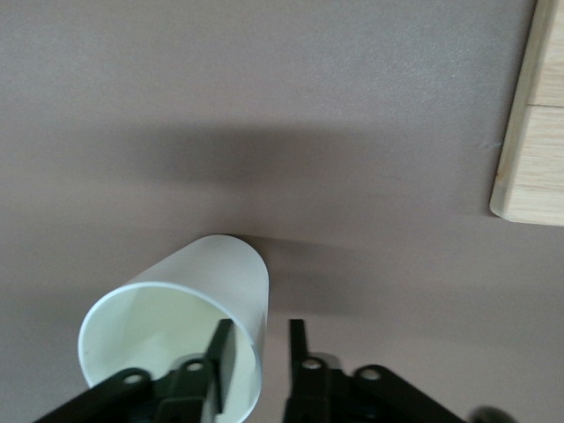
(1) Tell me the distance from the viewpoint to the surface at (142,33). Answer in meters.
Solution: Roughly 0.178 m from the viewpoint.
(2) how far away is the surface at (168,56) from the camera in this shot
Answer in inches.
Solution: About 7.1 in from the camera.
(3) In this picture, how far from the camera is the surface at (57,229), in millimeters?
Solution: About 218 mm.
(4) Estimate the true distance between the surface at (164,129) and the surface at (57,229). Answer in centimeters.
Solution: approx 10.1 cm
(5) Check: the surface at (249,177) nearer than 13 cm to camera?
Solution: No.
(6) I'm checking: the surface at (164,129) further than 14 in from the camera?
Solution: No.
